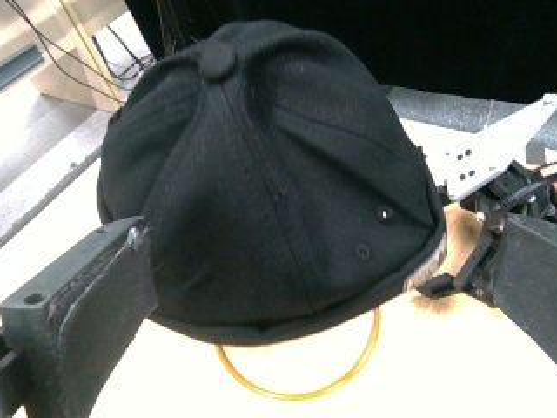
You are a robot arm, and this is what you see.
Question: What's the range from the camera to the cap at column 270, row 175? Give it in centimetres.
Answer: About 14.9 cm.

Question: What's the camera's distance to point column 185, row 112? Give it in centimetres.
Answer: Somewhere near 17.2 cm.

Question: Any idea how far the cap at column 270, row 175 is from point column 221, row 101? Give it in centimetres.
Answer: 3.4 cm

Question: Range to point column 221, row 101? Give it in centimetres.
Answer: Estimated at 14.7 cm.

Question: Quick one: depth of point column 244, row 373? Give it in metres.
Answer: It's about 0.327 m away.

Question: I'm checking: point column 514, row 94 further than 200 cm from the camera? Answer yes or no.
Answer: no

